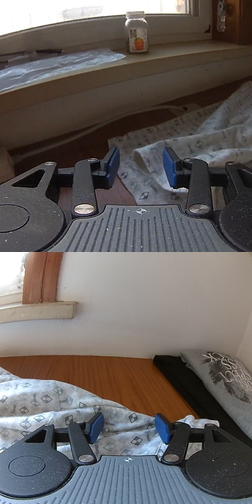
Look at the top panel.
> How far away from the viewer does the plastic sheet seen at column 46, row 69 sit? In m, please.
0.284
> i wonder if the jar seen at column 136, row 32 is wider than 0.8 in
Yes
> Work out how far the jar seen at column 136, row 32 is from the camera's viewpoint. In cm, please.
36.1
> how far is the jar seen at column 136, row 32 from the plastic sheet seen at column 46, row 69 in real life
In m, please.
0.183
